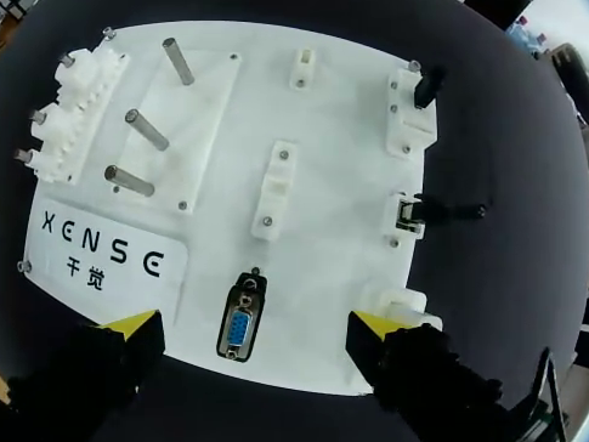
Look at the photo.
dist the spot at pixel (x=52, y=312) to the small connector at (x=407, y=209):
10.6 inches
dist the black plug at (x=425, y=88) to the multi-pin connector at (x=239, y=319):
6.2 inches
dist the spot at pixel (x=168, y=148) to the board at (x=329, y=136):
4.0 inches
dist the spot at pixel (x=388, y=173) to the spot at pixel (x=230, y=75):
4.8 inches
